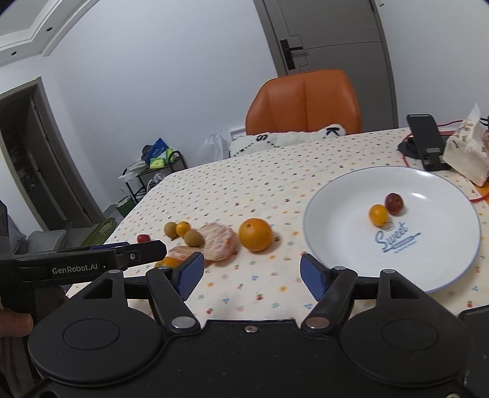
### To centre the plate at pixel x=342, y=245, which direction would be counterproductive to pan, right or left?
left

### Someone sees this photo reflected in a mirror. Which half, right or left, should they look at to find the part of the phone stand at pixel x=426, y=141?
left

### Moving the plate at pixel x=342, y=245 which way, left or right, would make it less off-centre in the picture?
left

